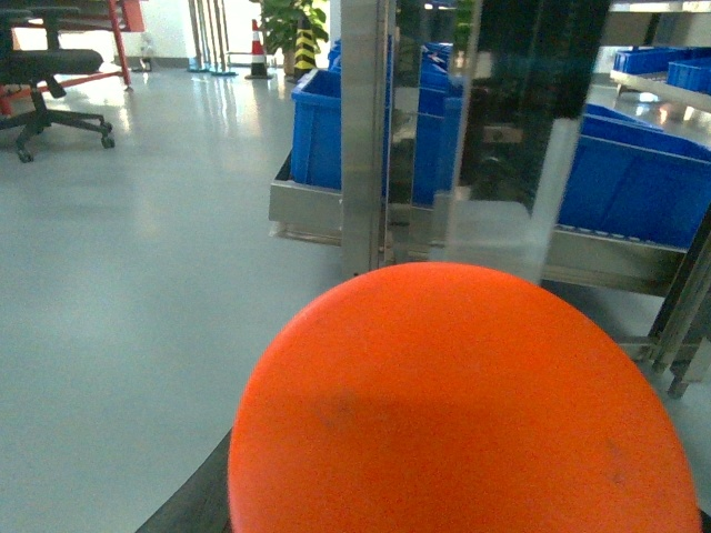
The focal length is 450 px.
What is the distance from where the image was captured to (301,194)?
795 millimetres

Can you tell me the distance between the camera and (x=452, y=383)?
0.069 m

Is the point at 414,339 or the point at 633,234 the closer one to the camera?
the point at 414,339

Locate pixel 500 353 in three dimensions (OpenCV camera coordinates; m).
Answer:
(0.022, 0.012, 0.072)

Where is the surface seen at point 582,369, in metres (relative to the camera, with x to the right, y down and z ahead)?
(0.035, 0.015, 0.071)

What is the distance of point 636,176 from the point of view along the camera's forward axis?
841mm

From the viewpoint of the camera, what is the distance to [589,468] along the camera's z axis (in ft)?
0.204

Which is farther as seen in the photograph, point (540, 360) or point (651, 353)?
point (651, 353)

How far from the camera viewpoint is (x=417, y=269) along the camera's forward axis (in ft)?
0.283

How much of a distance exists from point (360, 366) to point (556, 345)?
1.27 inches

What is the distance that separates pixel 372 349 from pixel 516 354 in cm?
2.3

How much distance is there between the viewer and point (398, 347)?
73 millimetres

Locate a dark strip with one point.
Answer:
(190, 501)

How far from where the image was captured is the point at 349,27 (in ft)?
2.039

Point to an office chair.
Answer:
(50, 78)

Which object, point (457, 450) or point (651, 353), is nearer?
point (457, 450)

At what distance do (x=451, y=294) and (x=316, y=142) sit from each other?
2.479 feet

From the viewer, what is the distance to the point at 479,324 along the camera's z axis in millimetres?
75
